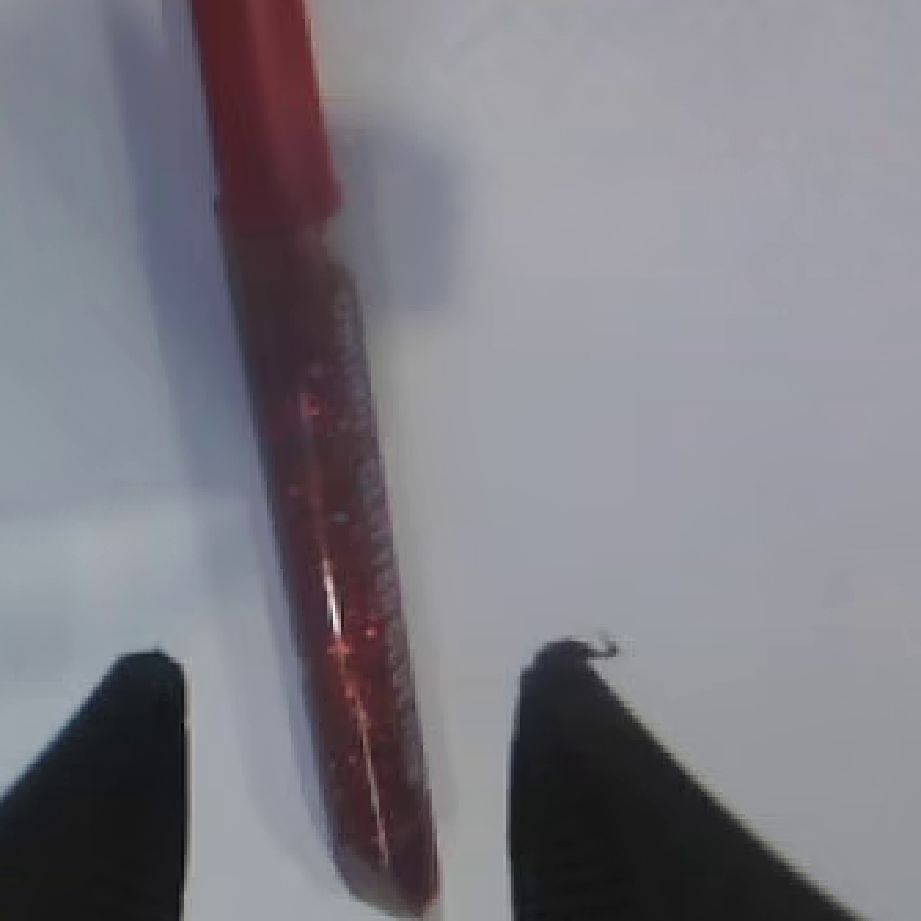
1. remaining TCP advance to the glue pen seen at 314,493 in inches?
1.6 in
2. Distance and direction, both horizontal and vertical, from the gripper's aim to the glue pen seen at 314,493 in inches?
0.2 in to the left; 0.2 in up
